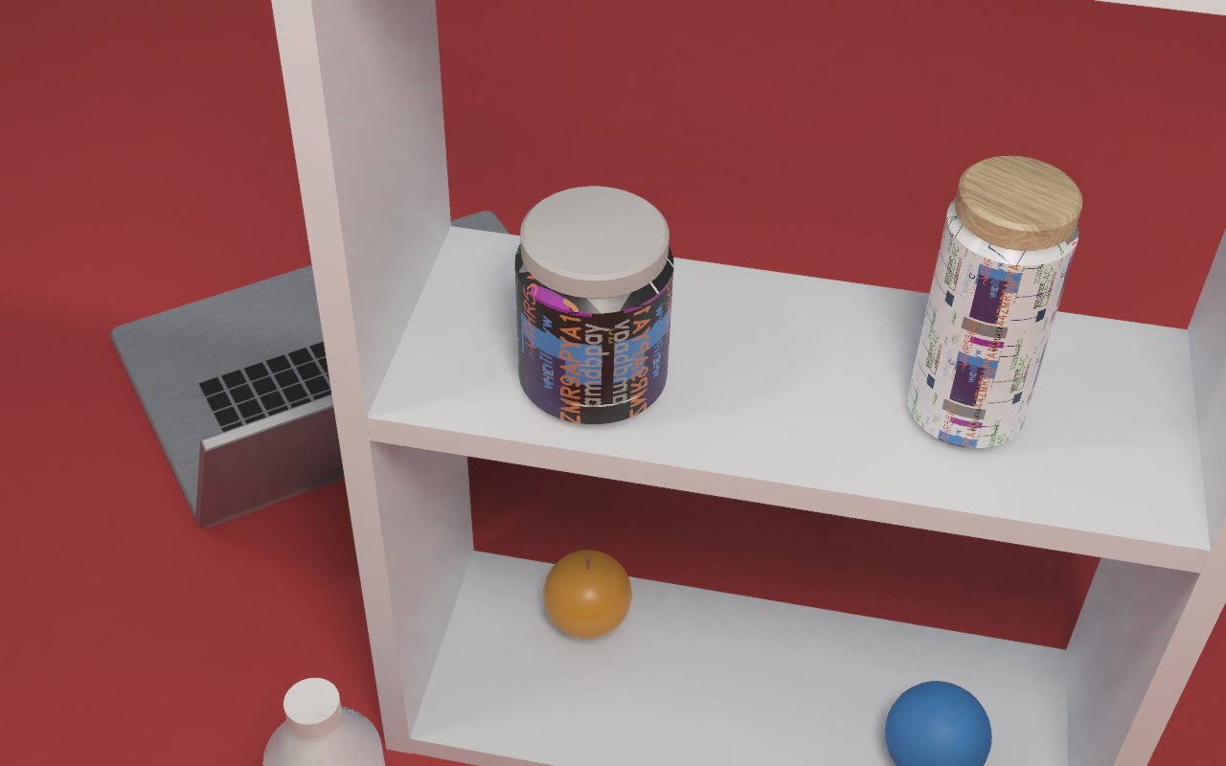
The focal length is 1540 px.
Which one's further back, the jar at (993, 300) or the ball at (938, 727)?
ball
Check if point (1073, 669) is closer to camera than point (828, 262).
Yes
Which is at a greater distance from the camera, point (739, 550) or point (669, 392)?
point (739, 550)
At what distance from the camera does point (856, 636) appear? Report lengths in centimetres. Digits only.
107.5
I want to know how far point (858, 281) is from the camera. Report lengths in centimetres. Digits only.
137.5
